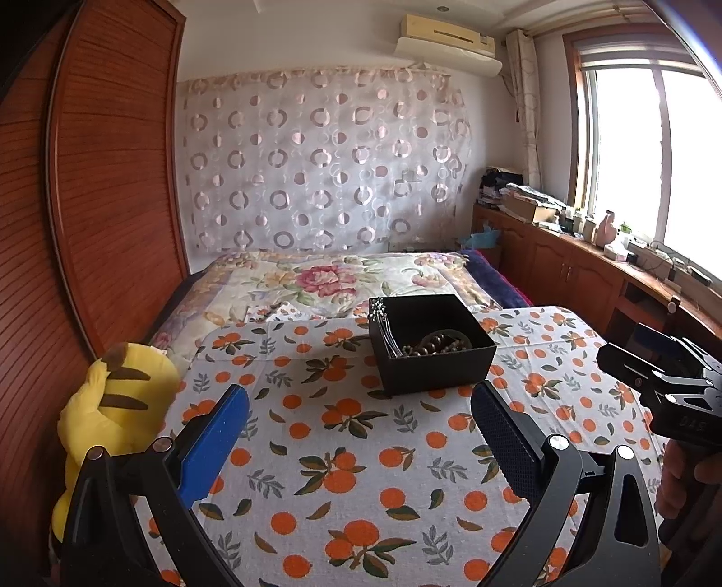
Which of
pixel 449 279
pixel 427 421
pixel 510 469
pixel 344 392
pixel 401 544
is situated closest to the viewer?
pixel 510 469

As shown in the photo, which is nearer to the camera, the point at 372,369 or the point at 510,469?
the point at 510,469

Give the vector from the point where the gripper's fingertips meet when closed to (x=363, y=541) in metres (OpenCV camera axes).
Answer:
(0.003, 0.147, 0.028)

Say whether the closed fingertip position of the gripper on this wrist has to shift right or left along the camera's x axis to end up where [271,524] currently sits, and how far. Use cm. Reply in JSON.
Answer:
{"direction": "left", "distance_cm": 7.2}

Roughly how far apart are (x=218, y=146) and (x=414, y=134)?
151.0cm

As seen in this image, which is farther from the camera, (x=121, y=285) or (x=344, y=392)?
(x=121, y=285)

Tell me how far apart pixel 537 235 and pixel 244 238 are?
213.5 cm

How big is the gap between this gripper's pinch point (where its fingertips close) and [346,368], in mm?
213

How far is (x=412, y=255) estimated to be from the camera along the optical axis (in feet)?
4.78

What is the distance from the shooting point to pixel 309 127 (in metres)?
1.71

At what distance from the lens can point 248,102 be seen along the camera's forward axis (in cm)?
152.5

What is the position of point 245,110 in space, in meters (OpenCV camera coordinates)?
(-0.853, -1.464, 1.552)

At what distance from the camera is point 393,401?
0.958 feet

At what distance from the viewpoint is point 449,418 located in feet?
0.88

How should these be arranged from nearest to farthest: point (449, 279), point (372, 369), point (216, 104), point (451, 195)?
point (372, 369)
point (449, 279)
point (216, 104)
point (451, 195)

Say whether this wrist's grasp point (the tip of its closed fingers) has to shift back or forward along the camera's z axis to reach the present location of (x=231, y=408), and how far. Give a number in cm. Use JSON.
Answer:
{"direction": "back", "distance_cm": 3.8}

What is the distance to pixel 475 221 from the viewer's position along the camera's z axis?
217.8cm

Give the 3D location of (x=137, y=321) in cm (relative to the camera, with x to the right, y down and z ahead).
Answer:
(-78.7, 5.0, 75.0)

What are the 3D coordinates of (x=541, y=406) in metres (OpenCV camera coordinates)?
(0.218, 0.119, 0.268)

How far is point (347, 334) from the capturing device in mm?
403

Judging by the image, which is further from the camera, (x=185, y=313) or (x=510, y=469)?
(x=185, y=313)

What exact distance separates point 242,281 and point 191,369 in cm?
88.9

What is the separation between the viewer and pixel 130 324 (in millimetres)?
703

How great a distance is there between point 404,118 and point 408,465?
222.5 cm

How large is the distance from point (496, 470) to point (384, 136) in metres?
2.16

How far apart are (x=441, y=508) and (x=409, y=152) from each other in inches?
86.96

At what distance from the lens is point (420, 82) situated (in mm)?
1603
